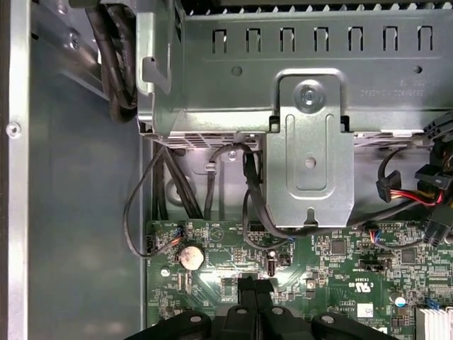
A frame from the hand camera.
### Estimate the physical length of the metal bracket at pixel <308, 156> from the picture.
8.6 centimeters

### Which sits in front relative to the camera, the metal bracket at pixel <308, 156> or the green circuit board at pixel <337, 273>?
The metal bracket

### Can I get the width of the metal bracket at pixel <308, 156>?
4.8 centimeters

